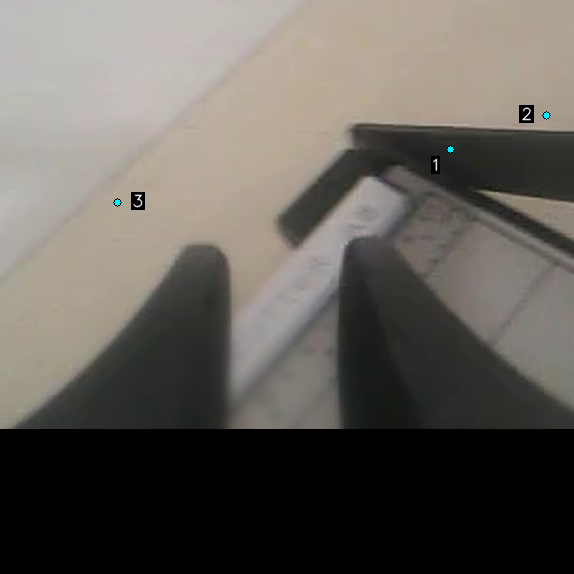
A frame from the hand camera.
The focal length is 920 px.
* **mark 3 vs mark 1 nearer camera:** mark 1
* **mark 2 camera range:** 382 millimeters
